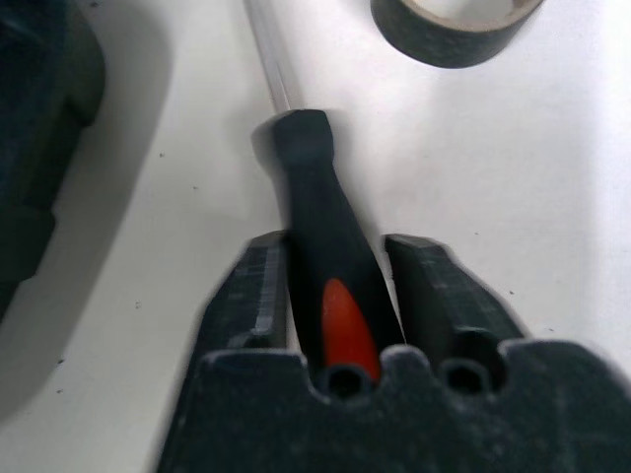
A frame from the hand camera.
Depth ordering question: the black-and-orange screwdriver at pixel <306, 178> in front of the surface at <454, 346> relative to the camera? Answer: no
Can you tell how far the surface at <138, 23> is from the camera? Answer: 0.119 m
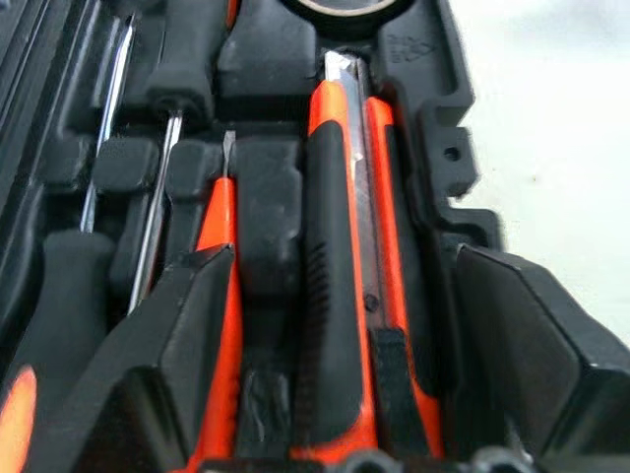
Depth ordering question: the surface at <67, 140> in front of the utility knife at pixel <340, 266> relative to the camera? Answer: no
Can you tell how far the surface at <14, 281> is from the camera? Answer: 0.101 m
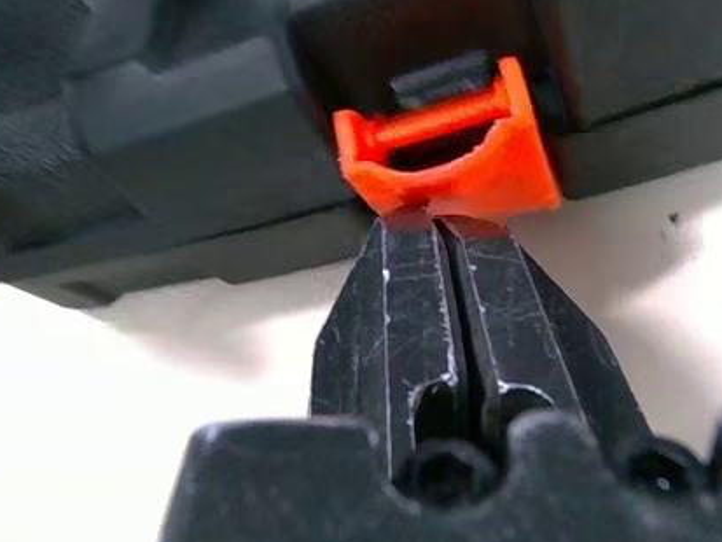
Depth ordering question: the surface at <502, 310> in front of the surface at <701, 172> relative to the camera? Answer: yes
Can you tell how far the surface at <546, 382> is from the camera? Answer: 0.062 m
